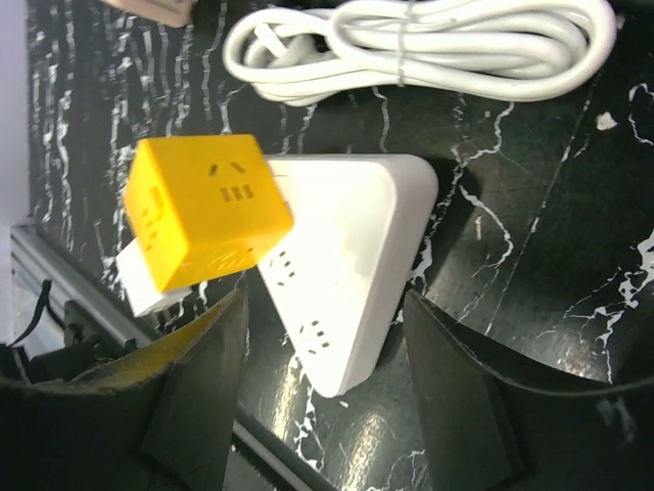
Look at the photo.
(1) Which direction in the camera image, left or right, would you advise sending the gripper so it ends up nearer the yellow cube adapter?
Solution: Left.
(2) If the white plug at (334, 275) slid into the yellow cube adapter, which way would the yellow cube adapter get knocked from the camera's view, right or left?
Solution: Left.
